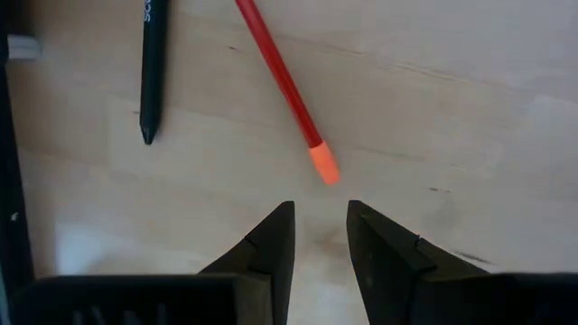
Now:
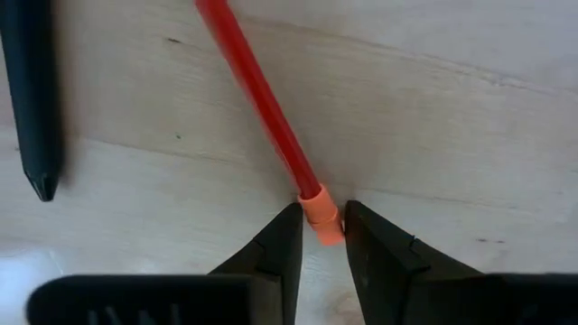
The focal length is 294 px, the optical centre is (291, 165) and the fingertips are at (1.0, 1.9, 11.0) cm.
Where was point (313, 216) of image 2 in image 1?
[316, 160]
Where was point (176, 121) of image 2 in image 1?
[232, 98]
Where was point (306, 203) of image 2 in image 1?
[311, 151]
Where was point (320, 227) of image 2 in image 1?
[322, 168]
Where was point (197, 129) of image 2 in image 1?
[245, 104]
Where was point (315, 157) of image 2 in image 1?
[319, 122]
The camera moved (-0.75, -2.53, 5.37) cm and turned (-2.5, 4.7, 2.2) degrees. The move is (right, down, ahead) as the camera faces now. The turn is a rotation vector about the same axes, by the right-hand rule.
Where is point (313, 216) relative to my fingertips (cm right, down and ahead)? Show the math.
Match in image 1: (316, 160)
Lens distortion: small
With the camera's turn undone = (316, 160) rotated by (2.5, -4.7, -2.2) degrees = (291, 147)
Shift in y = 147 - 216 = -69 px
Pixels from centre = 147 - 165 = -18 px
Depth = (focal length · move down - pixels from centre · move ahead) / shift = (294 · (-2.53) - (-18) · 5.37) / (-69) = (-743.82 - (-96.66)) / (-69) = -647.16 / (-69) = 9.4 cm
Right of the camera = (x - centre x) · depth / focal length = (313 - 291) · 9.4 / 294 = 0.7 cm
Down from the camera = (y - centre y) · depth / focal length = (216 - 165) · 9.4 / 294 = 1.6 cm
From the fingertips = (right, down, depth) - fingertips = (0.7, 1.6, 9.4) - (1.0, 1.9, 11.0) = (-0.3, -0.3, -1.6) cm
Between the fingers? yes
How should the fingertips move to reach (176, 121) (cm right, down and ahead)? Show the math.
Match in image 1: (232, 98)
Lens distortion: small
With the camera's turn undone = (232, 98) rotated by (2.5, -4.7, -2.2) degrees = (203, 86)
Shift in y = 86 - 121 = -35 px
Pixels from centre = 86 - 165 = -79 px
Depth = (focal length · move down - pixels from centre · move ahead) / shift = (294 · (-2.53) - (-79) · 5.37) / (-35) = (-743.82 - (-424.23)) / (-35) = -319.59 / (-35) = 9.1 cm
Right of the camera = (x - centre x) · depth / focal length = (176 - 291) · 9.1 / 294 = -3.6 cm
Down from the camera = (y - centre y) · depth / focal length = (121 - 165) · 9.1 / 294 = -1.4 cm
From the fingertips = (right, down, depth) - fingertips = (-3.6, -1.4, 9.1) - (1.0, 1.9, 11.0) = (-4.6, -3.3, -1.9) cm
Between the fingers? no
